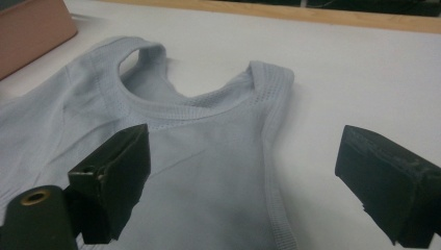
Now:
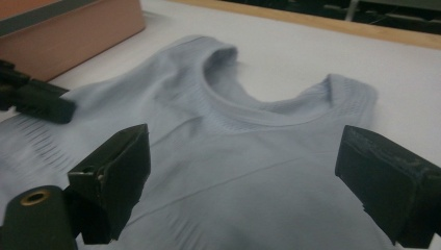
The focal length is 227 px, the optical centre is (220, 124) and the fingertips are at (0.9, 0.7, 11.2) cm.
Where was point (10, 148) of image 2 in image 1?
out of view
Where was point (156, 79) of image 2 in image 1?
[66, 88]
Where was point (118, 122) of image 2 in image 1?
[24, 139]
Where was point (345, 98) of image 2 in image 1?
[264, 84]
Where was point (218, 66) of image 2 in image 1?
[148, 65]
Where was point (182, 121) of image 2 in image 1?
[92, 128]
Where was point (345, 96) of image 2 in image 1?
[264, 81]
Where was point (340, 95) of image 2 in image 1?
[260, 81]
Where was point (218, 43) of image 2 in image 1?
[144, 42]
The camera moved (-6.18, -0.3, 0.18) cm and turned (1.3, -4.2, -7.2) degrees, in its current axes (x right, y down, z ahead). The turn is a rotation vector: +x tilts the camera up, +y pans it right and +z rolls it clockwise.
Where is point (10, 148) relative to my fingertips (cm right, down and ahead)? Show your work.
In image 1: out of view, so can't triangulate
Depth ≈ 22.0 cm
Right of the camera = (x - centre x) × depth / focal length = (10 - 220) × 22.0 / 227 = -20.4 cm
Down from the camera = (y - centre y) × depth / focal length = (148 - 124) × 22.0 / 227 = 2.3 cm
From the fingertips = (right, down, depth) - fingertips = (-20.4, 2.3, 22.0) - (0.9, 0.7, 11.2) = (-21.3, 1.6, 10.8) cm
Between the fingers? no
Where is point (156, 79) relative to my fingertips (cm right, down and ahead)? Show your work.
In image 1: (66, 88)
Lens distortion: small
Without the rotation = (66, 88) rotated by (-1.3, 4.2, 7.2) degrees = (95, 78)
Parallax in x = 95 - 156 = -61 px
Pixels from centre = 95 - 220 = -125 px
Depth = (focal length × move right - pixels from centre × move ahead) / parallax = (227 × (-6.18) - (-125) × 0.18) / (-61) = (-1402.86 - (-22.5)) / (-61) = -1380.36 / (-61) = 22.6 cm
Right of the camera = (x - centre x) × depth / focal length = (156 - 220) × 22.6 / 227 = -6.4 cm
Down from the camera = (y - centre y) × depth / focal length = (79 - 124) × 22.6 / 227 = -4.5 cm
From the fingertips = (right, down, depth) - fingertips = (-6.4, -4.5, 22.6) - (0.9, 0.7, 11.2) = (-7.3, -5.2, 11.4) cm
Between the fingers? no
